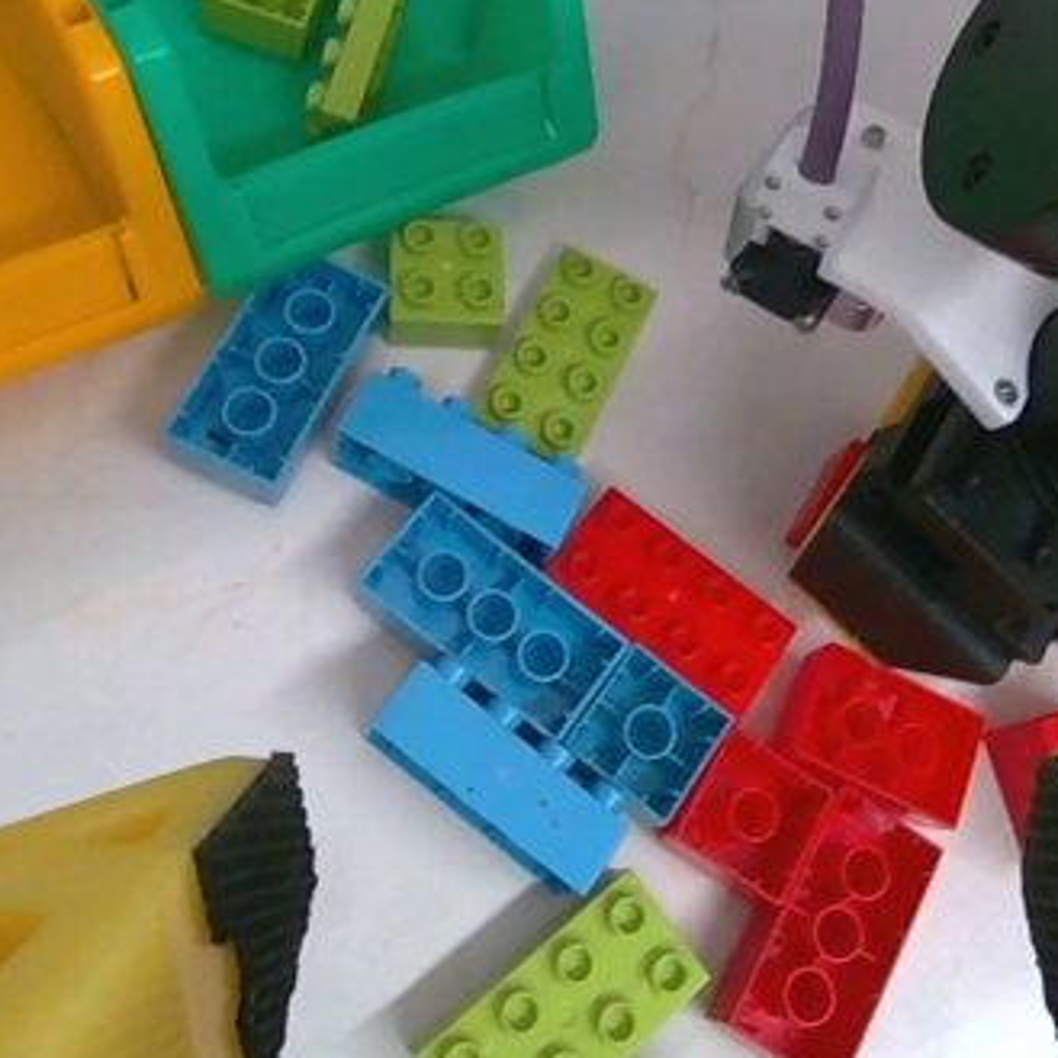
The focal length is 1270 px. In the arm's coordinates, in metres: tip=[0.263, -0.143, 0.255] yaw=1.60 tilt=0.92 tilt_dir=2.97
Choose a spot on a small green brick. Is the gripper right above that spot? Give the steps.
Small green brick: pixel (545, 1040)
Where the gripper would land: (413, 913)
Gap right in the picture ≈ 0.029 m
Gap up in the picture ≈ -0.027 m
Picture right, in the arm's axes = (cos(yaw), sin(yaw)) = (cos(1.60), sin(1.60)) = (-0.029, 1.000)
Picture up, in the arm's axes = (-sin(yaw), cos(yaw)) = (-1.000, -0.029)
Move = gap right × picture right + gap up × picture up = 0.029 × (-0.029, 1.000) + (-0.027) × (-1.000, -0.029) = (0.026, 0.030) m
Target = tip + move = (0.263, -0.143) + (0.026, 0.030) = (0.289, -0.113) m
Distance to move = √(0.026² + 0.030²) = 0.040 m
Lined up (within 0.02 m)? 0.040 ≥ 0.02, so no
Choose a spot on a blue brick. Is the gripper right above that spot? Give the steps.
Blue brick: pixel (242, 429)
Where the gripper would land: (413, 913)
Gap right in the picture ≈ -0.054 m
Gap up in the picture ≈ 0.114 m
Picture right, in the arm's axes = (cos(yaw), sin(yaw)) = (cos(1.60), sin(1.60)) = (-0.029, 1.000)
Picture up, in the arm's axes = (-sin(yaw), cos(yaw)) = (-1.000, -0.029)
Move = gap right × picture right + gap up × picture up = -0.054 × (-0.029, 1.000) + 0.114 × (-1.000, -0.029) = (-0.112, -0.057) m
Target = tip + move = (0.263, -0.143) + (-0.112, -0.057) = (0.151, -0.200) m
Distance to move = √((-0.112)² + (-0.057)²) = 0.126 m
Lined up (within 0.02 m)? 0.126 ≥ 0.02, so no
